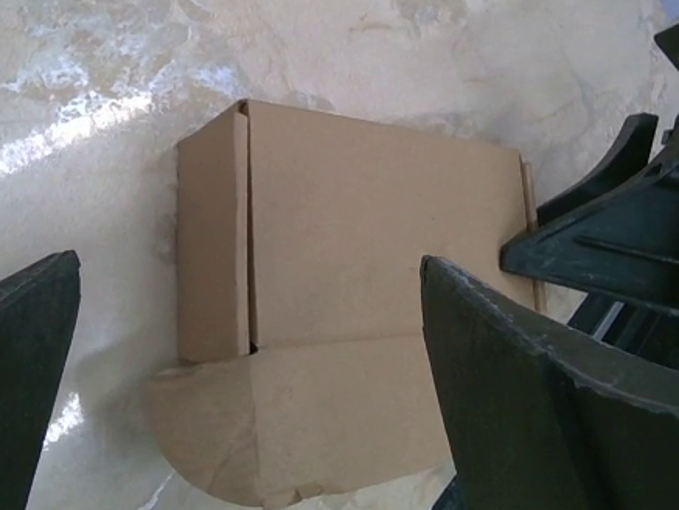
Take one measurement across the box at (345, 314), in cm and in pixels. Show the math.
True span ≈ 14.4 cm
Opposite edges: (321, 493), (372, 123)
Span in pixels = √((372 − 321)² + (493 − 123)²) = 373 px
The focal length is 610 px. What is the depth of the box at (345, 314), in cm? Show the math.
Depth = focal length × true span / span in pixels = 610 × 14.4 / 373 = 23.5 cm
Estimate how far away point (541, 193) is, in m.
0.417
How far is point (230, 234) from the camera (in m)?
0.218
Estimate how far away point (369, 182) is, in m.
0.254
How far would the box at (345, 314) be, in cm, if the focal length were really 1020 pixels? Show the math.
Depth = focal length × true span / span in pixels = 1020 × 14.4 / 373 = 39.4 cm
